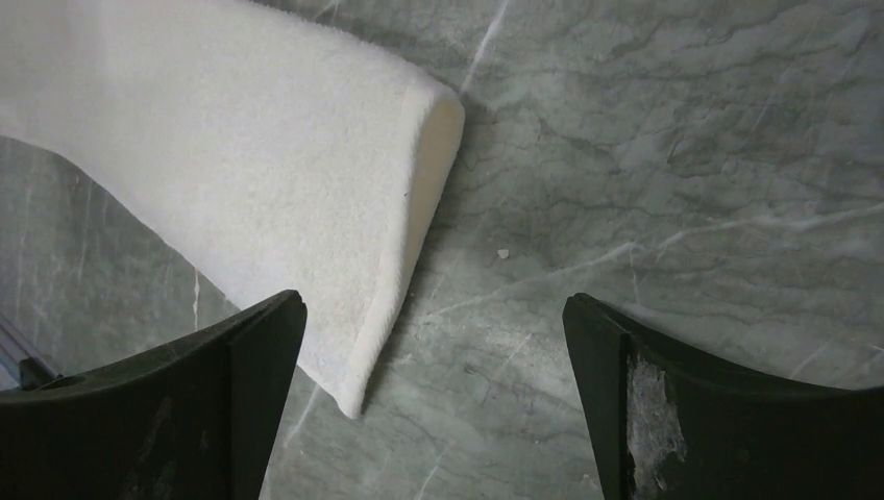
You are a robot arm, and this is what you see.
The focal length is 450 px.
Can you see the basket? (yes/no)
No.
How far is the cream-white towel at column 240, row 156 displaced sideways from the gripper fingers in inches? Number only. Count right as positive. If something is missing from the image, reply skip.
-4.2
